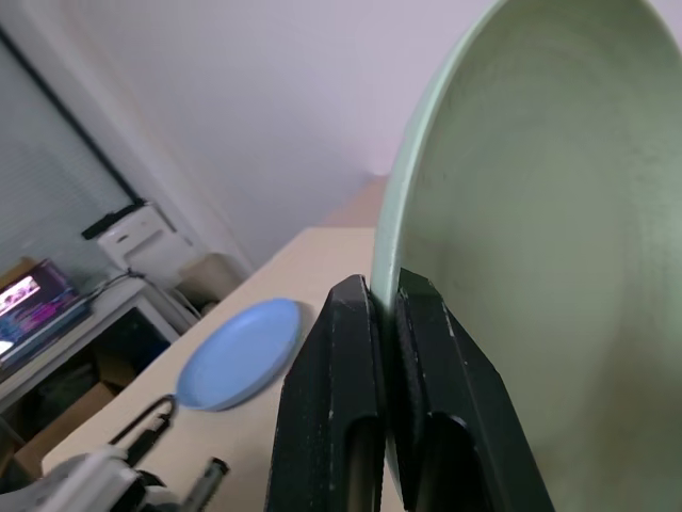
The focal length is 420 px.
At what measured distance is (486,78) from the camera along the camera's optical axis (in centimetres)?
11.5

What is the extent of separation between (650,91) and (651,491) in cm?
13.6

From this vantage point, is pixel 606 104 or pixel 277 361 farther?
pixel 277 361

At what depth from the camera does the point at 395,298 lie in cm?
7.9

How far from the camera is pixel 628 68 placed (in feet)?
0.47

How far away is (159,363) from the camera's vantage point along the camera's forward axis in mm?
721

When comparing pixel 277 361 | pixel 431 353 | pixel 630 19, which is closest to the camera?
pixel 431 353

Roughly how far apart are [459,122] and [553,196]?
54 millimetres

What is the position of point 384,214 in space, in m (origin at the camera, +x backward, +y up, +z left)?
(-0.082, 0.008, -0.009)

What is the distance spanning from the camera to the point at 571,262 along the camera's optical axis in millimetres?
153

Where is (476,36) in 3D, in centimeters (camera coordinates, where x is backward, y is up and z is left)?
(-8.8, 4.6, -3.0)

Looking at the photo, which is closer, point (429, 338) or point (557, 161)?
point (429, 338)

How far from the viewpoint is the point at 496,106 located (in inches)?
4.80

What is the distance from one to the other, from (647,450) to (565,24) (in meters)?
0.14

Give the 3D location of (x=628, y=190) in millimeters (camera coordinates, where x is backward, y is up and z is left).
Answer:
(-166, 26, -116)

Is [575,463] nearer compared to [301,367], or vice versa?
[301,367]

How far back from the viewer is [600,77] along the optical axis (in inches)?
5.60

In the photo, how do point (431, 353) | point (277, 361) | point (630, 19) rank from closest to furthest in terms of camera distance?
point (431, 353) → point (630, 19) → point (277, 361)

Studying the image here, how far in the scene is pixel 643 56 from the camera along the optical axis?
141 millimetres

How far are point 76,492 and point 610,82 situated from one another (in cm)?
28.4

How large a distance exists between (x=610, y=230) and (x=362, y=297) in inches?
5.42

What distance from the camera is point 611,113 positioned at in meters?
0.15
